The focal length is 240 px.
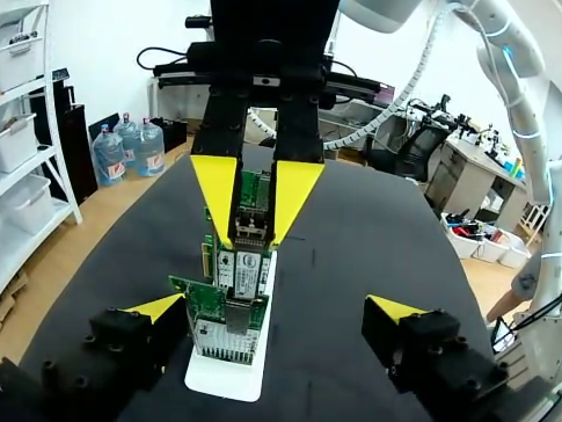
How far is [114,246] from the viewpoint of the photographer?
0.322 metres

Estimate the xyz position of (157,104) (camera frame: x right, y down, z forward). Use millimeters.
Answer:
(-1461, -1257, 2425)

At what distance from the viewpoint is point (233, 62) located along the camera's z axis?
0.433 feet

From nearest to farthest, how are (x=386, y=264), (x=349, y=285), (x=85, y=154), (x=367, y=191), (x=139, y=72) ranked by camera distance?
(x=349, y=285) → (x=386, y=264) → (x=367, y=191) → (x=85, y=154) → (x=139, y=72)

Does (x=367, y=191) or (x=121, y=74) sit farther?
(x=121, y=74)

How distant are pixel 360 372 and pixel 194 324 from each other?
20.8cm

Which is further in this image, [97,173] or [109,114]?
[109,114]

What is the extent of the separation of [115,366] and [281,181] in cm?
11.5

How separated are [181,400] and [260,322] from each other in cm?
14.5

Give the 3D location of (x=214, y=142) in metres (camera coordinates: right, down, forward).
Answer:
(-0.038, -0.040, 0.134)

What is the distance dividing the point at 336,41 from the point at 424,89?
1217 mm

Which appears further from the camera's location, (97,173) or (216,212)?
(97,173)

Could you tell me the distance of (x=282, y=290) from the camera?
323mm

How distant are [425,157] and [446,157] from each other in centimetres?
26.6

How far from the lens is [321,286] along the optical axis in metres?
0.338

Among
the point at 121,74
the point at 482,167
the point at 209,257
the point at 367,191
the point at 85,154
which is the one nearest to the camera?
the point at 209,257

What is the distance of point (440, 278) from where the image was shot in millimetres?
376

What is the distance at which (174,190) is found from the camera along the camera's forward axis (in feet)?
1.535

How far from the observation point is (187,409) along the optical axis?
0.172 meters

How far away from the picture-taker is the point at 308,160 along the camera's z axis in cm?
13.7

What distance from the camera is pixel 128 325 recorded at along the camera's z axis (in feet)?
0.197

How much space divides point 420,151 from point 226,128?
197.2 cm

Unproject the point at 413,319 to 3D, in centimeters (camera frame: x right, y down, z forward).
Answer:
(4.9, 4.0, 7.4)
